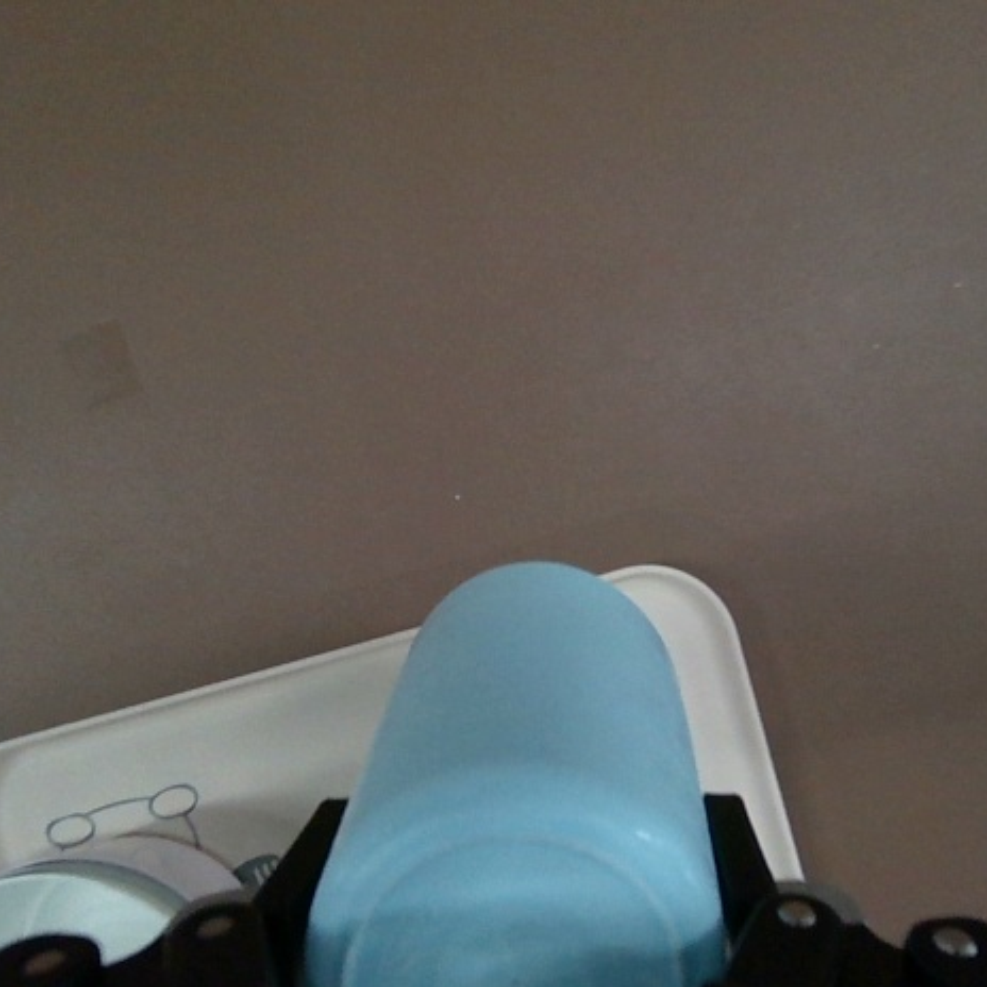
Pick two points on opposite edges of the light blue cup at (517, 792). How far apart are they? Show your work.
Physical size ≈ 5.8 cm
Endpoints: (356, 792), (700, 792)
Apparent size = 700 − 356 = 344 px
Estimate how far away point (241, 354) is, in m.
0.313
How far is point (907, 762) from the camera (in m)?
0.322
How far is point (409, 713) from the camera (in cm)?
15.5
